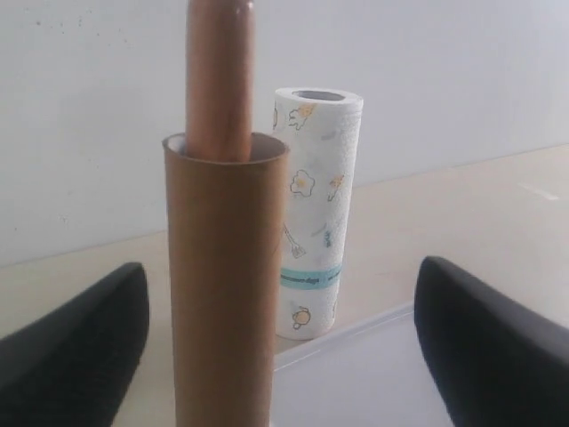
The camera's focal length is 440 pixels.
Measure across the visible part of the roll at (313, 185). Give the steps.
Physical size ~ 25.0 cm
Endpoints: (304, 340), (319, 89)
Apparent size = sqrt((319 - 304)**2 + (340 - 89)**2) = 251 px
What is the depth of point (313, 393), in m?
0.387
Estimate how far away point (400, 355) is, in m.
0.439
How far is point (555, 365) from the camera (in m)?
0.067
